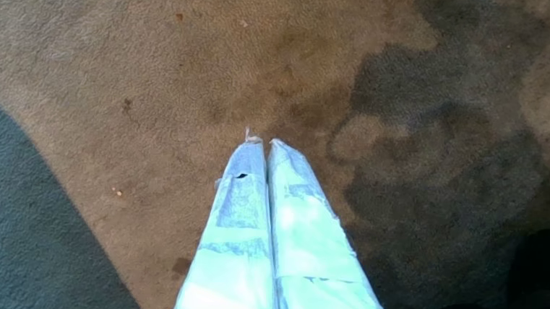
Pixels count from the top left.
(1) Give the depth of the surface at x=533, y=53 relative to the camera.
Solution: 20.2 inches
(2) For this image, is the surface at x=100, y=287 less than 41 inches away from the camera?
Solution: yep
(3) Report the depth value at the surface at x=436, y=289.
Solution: 21.9 inches
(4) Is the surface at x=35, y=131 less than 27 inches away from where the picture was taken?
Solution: yep
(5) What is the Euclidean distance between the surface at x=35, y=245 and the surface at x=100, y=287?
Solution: 3.5 inches
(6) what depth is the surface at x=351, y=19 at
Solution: 19.4 inches
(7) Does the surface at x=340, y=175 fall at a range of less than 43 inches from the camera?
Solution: yep
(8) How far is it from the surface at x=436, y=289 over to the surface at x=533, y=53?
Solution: 10.8 inches
